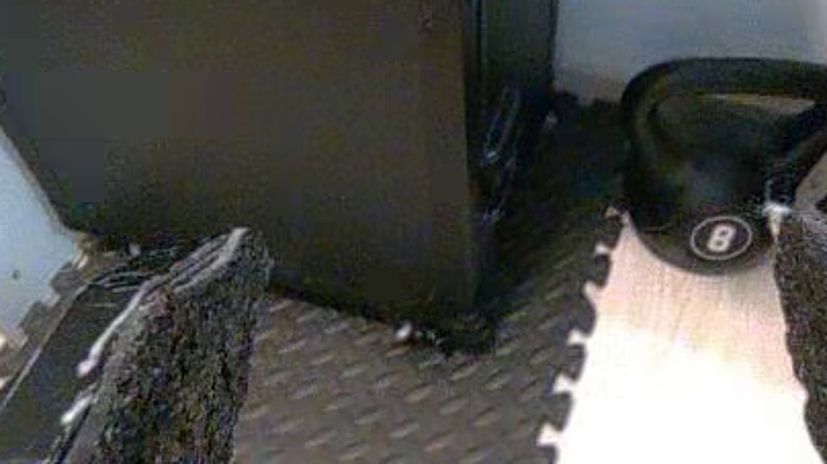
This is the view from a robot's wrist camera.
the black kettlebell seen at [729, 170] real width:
19.5 centimeters
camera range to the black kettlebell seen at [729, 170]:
88.2 centimeters
